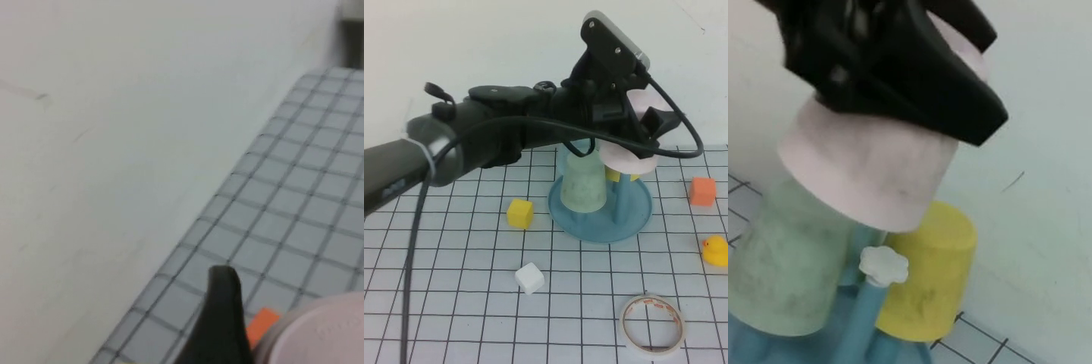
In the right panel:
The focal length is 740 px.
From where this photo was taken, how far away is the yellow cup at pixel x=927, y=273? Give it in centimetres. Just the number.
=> 44.4
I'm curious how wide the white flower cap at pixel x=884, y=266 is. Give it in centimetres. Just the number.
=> 2.6
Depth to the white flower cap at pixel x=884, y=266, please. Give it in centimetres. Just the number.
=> 39.4
